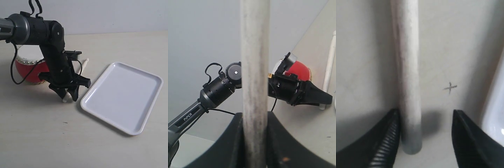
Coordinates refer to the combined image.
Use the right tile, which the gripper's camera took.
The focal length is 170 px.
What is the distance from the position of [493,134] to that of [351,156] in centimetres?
9.8

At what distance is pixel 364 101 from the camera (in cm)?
10.7

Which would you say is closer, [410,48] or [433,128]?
[410,48]

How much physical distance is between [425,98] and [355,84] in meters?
0.04

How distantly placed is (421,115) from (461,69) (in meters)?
0.04

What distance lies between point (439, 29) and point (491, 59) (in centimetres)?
4.0

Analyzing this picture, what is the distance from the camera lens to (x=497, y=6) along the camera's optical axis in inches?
3.74

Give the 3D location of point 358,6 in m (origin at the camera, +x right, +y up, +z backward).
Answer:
(-0.030, 0.038, -0.086)

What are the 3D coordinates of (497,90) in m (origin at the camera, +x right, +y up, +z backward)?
(0.052, -0.004, -0.115)

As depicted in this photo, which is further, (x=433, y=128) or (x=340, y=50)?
(x=433, y=128)

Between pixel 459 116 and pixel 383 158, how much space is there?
48 millimetres

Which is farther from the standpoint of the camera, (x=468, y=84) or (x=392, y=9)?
(x=468, y=84)

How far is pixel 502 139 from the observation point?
5.08 inches

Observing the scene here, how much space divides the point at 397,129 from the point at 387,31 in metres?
0.06

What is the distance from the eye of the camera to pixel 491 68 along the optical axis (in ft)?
0.36

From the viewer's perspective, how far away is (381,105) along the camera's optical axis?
0.11 metres

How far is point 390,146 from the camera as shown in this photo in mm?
95

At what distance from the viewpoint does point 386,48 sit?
0.315 ft

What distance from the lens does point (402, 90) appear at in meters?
0.10

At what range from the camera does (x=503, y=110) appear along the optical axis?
124 millimetres

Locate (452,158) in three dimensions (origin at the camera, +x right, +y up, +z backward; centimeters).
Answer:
(2.5, -5.8, -13.8)
